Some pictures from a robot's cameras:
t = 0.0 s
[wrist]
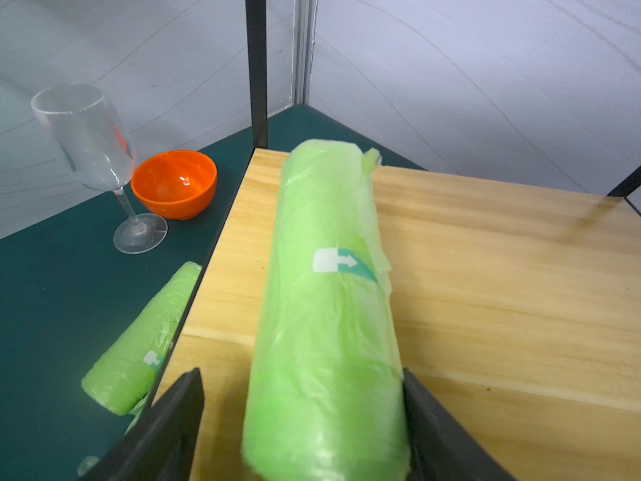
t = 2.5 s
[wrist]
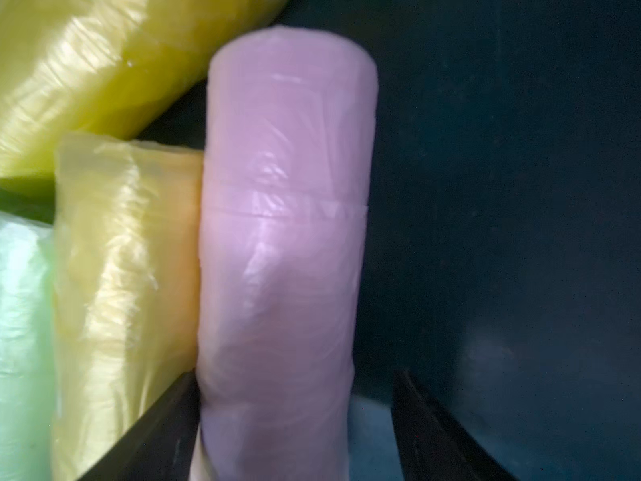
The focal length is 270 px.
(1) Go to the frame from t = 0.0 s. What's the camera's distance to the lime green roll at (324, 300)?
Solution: 9 cm.
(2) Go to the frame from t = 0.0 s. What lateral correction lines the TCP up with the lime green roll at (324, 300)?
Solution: It comes to 1 cm right.
